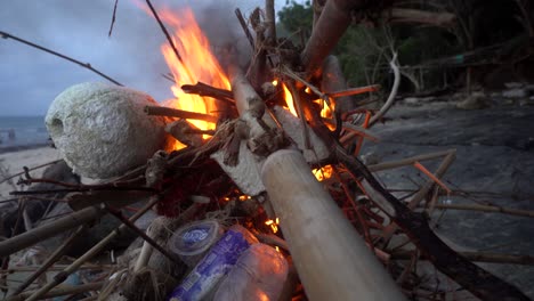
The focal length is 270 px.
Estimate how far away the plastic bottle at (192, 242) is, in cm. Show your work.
Edge pixels: (216, 219), (180, 258)
True size ≈ 7.2 cm
Size in the image = √((216 − 180)² + (258 − 219)²) = 53 px
Distance = focal length × true size / size in the image = 270 × 7.2 / 53 = 36.7 cm
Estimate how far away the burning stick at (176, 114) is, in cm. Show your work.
Edge pixels: (144, 109), (216, 118)
True size ≈ 10.5 cm
Size in the image = √((216 − 144)² + (118 − 109)²) = 73 px
Distance = focal length × true size / size in the image = 270 × 10.5 / 73 = 38.8 cm
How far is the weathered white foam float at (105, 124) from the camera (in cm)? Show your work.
Edge pixels: (45, 123), (166, 123)
True size ≈ 17.4 cm
Size in the image = 166 − 45 = 121 px
Distance = focal length × true size / size in the image = 270 × 17.4 / 121 = 38.8 cm
